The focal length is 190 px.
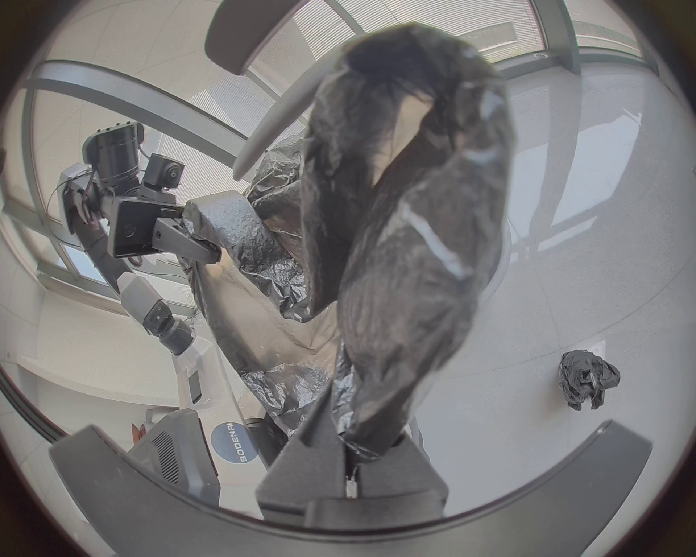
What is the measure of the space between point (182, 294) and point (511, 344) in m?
2.91

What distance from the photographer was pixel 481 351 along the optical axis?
13.47 inches

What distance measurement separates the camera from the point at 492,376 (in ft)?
1.02

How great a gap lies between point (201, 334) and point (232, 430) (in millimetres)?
285

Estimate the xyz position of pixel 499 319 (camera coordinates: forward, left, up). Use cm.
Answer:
(33.6, -33.5, -8.8)

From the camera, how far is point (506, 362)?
0.30 meters

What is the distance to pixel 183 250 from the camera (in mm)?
127

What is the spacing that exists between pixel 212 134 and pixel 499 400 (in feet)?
3.96

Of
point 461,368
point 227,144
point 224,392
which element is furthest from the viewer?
point 227,144

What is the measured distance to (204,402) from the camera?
0.872 feet

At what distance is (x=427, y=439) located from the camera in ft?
1.14

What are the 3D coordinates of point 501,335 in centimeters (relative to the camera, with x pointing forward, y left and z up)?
(32.4, -33.5, -12.2)

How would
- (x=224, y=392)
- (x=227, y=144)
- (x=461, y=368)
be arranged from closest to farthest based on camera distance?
(x=224, y=392) → (x=461, y=368) → (x=227, y=144)

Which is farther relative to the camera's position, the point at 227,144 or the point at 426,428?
the point at 227,144

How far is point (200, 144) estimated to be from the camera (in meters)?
0.49

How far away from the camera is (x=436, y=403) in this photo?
36.7 cm

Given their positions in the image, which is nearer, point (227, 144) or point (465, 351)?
point (465, 351)

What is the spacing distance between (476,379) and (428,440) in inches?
7.67

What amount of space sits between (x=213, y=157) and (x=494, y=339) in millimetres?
1061

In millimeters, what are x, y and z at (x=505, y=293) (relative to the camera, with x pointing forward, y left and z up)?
(339, -353, -32)

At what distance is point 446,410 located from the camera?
0.35m

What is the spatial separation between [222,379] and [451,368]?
1.635ft
